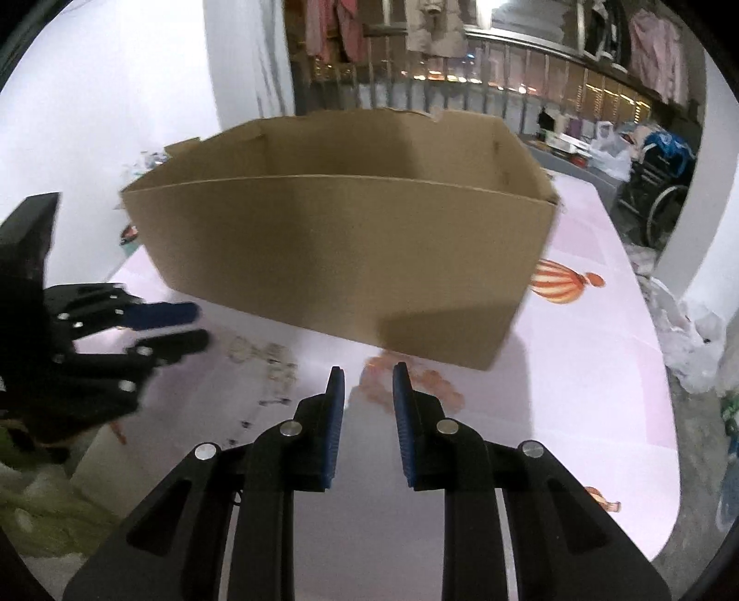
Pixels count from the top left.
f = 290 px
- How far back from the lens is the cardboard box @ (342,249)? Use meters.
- Around 0.129 meters.
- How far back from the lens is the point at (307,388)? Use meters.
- Around 0.166 meters.
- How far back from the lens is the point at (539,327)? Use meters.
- Around 0.182 meters.
